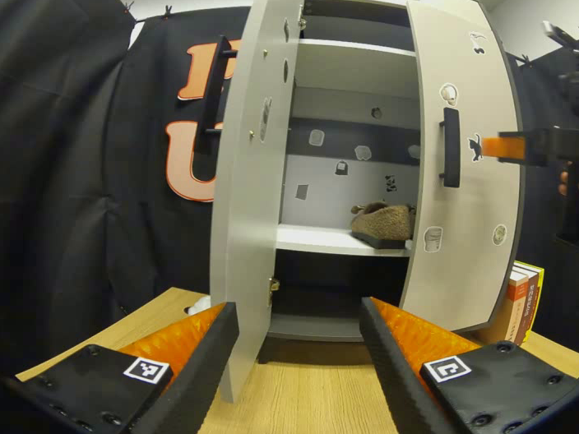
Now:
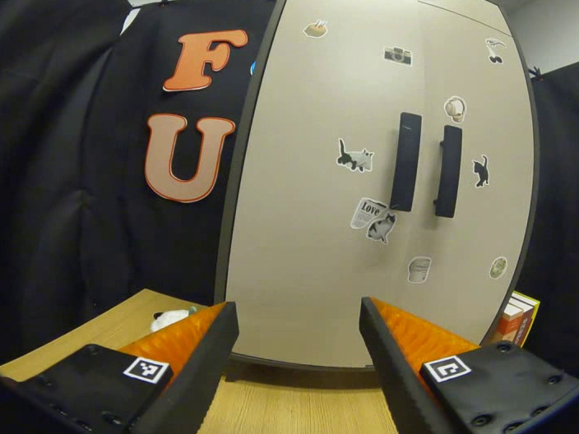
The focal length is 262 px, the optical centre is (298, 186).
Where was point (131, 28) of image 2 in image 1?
[138, 41]
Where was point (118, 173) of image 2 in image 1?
[138, 179]
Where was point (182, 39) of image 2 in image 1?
[191, 51]
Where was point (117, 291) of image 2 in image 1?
[143, 291]
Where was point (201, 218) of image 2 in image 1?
hidden
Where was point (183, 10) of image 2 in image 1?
[187, 22]
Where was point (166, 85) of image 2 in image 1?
[180, 95]
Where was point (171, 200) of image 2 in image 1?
[194, 201]
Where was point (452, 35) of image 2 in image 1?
[439, 31]
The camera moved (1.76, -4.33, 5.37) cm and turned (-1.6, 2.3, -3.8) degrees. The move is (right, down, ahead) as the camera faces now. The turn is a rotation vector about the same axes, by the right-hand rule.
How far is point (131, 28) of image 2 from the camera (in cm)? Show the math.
In image 1: (138, 41)
Lens distortion: too large to triangulate
Depth by eye ≈ 80.6 cm
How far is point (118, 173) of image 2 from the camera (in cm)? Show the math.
In image 1: (138, 179)
Lens distortion: too large to triangulate
Depth by eye ≈ 83.7 cm
